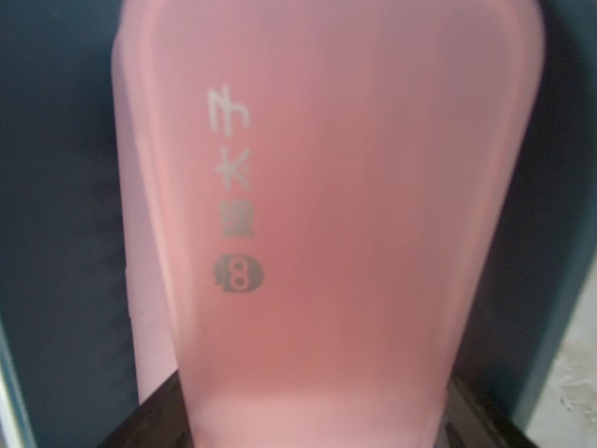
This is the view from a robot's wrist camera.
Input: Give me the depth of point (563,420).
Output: 5.4 in
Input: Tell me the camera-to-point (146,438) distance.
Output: 2.7 in
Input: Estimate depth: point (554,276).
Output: 2.2 in
